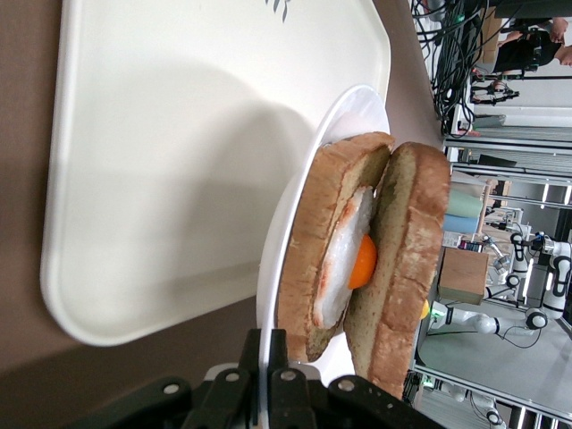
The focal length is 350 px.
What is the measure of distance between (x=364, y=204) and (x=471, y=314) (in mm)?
2651

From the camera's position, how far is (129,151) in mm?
141

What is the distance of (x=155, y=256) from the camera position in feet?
0.524

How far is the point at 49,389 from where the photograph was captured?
12.9 cm

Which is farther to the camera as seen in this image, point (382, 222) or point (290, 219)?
point (382, 222)

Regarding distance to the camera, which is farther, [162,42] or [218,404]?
[162,42]

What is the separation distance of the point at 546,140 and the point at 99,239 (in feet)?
4.734

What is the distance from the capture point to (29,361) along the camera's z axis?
0.121 meters

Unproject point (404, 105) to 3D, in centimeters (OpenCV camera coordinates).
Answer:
(20.1, -19.7, 59.9)

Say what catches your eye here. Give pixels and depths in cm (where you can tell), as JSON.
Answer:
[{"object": "cream rectangular tray", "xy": [179, 161], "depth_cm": 16.5}, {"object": "round white plate", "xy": [276, 234]}]

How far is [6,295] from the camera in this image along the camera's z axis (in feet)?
0.366

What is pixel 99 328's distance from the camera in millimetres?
136

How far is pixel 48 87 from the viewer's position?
0.113 metres

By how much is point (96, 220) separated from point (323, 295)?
0.345 ft

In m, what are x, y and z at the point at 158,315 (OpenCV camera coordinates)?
(-0.062, 0.046, 0.164)

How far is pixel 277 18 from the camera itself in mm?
216

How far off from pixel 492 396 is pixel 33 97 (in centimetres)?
230.5

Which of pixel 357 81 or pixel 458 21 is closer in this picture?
pixel 357 81
